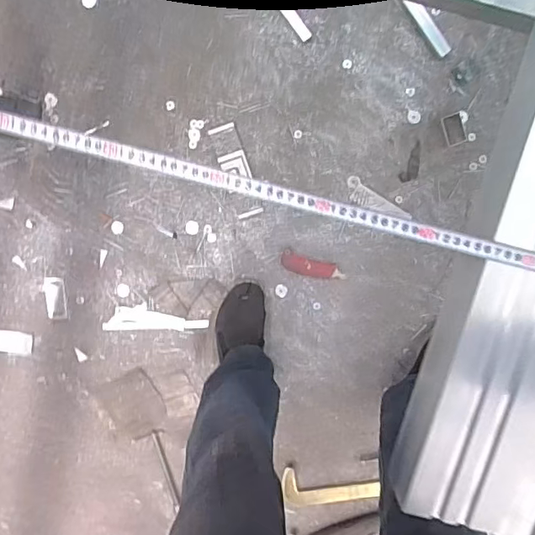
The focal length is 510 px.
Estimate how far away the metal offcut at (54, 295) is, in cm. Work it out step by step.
Edges: (51, 276), (58, 319)
Actual size ≈ 9.8 cm
Size in the image = sqrt((58 - 51)^2 + (319 - 276)^2) = 44 px
Distance from the camera = focal length * actual size / size in the image = 510 * 9.8 / 44 = 113.6 cm
